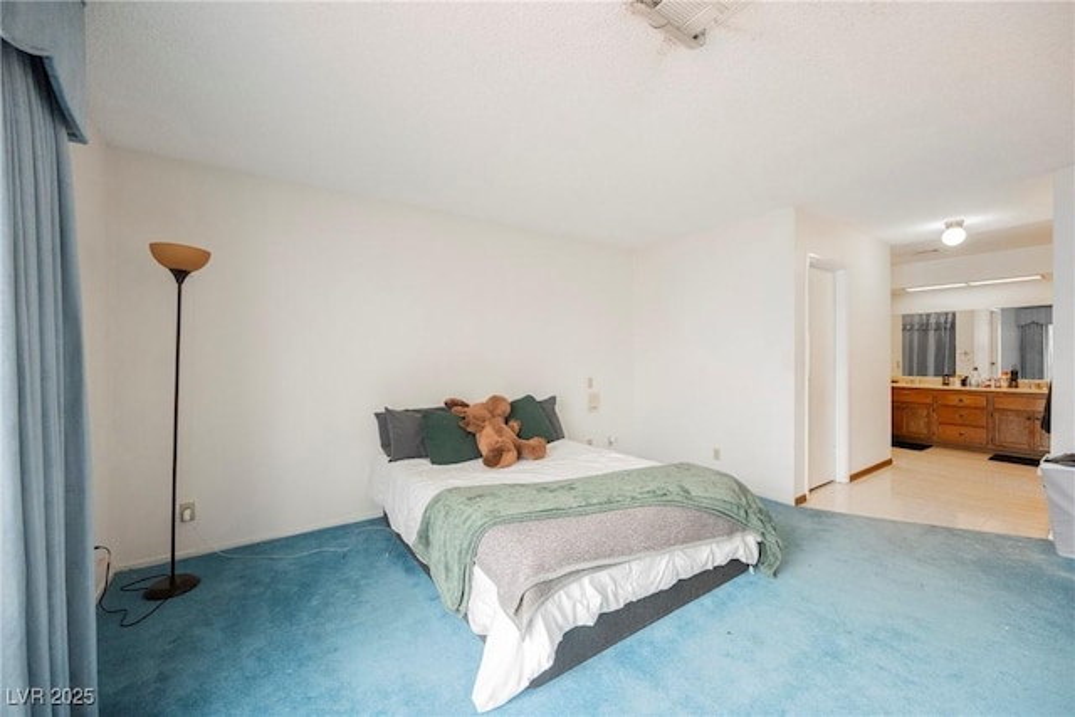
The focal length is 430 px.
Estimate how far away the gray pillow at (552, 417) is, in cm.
386.9
